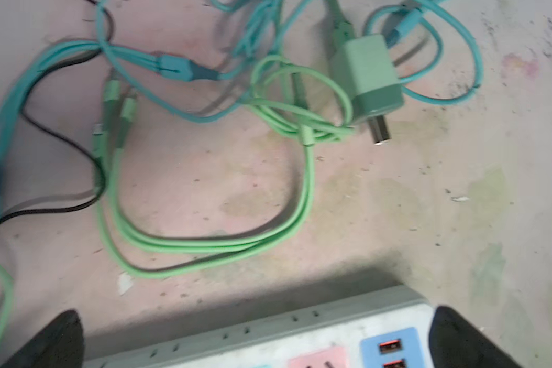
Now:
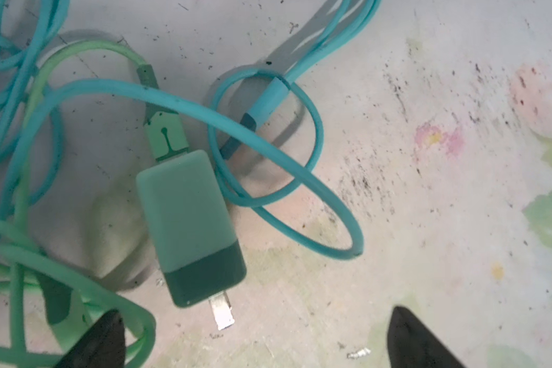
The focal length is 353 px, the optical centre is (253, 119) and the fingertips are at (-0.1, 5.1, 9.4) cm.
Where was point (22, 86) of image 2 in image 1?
out of view
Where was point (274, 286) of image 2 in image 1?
[404, 145]
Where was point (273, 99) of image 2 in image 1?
[408, 25]
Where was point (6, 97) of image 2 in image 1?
[270, 1]
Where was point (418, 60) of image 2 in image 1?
[505, 11]
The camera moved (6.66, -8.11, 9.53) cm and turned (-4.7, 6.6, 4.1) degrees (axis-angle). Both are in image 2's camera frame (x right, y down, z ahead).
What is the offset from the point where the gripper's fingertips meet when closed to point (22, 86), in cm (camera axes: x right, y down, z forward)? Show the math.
Match in image 1: out of view, so can't triangulate
Depth ≈ 12.6 cm
Right of the camera = (x - centre x) * depth / focal length = (22 - 253) * 12.6 / 353 = -8.2 cm
Down from the camera = (y - centre y) * depth / focal length = (86 - 119) * 12.6 / 353 = -1.2 cm
From the fingertips = (right, down, depth) - fingertips = (-8.2, -1.2, 12.6) - (-0.1, 5.1, 9.4) = (-8.1, -6.3, 3.2) cm
Between the fingers? no
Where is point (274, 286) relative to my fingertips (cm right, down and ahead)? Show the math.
Match in image 1: (404, 145)
Lens distortion: small
Without the rotation = (404, 145) rotated by (4.7, -6.6, -4.1) degrees = (358, 107)
Disparity in y = 107 - 286 = -179 px
Pixels from centre = 107 - 119 = -12 px
Depth = (focal length * move down - pixels from centre * move ahead) / disparity = (353 * (-8.11) - (-12) * 9.53) / (-179) = (-2862.83 - (-114.36)) / (-179) = -2748.47 / (-179) = 15.4 cm
Right of the camera ≈ 0.9 cm
Down from the camera ≈ 6.8 cm
From the fingertips = (right, down, depth) - fingertips = (0.9, 6.8, 15.4) - (-0.1, 5.1, 9.4) = (1.0, 1.7, 6.0) cm
Between the fingers? no
